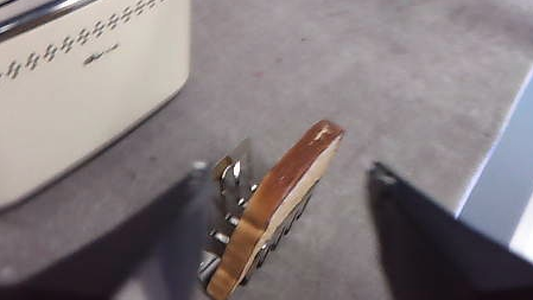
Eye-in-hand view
**Question:** Which side should I shove the toaster from, left or right, so it slides out of the frame across the more distant side edge?
**Answer:** left

**Question:** To make the centring error on the toaster worse, should the camera be rotated left or right?
**Answer:** right

